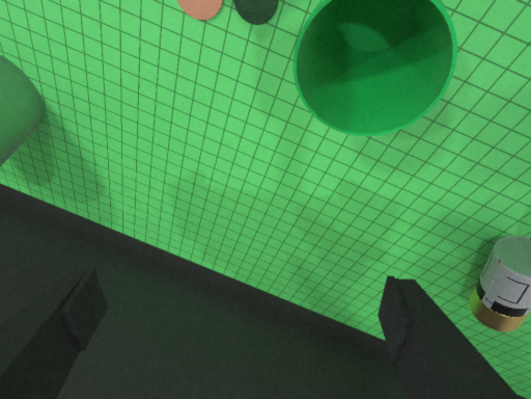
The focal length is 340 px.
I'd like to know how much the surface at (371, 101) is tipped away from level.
86 deg.
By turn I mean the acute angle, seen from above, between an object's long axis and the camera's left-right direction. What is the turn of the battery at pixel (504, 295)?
82 deg.
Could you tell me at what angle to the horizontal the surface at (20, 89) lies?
82 deg.
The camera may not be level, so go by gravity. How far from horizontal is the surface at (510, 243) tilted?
90 deg.
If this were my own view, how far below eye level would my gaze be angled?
44 deg.
